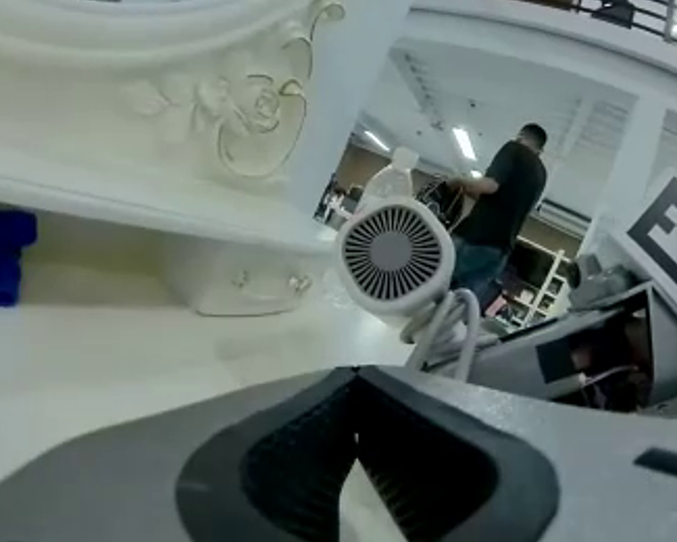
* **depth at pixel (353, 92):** 45.6 centimetres
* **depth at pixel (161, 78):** 21.9 centimetres
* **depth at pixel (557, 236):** 476.8 centimetres
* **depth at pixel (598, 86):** 160.5 centimetres
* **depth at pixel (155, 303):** 24.0 centimetres
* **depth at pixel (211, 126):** 28.0 centimetres
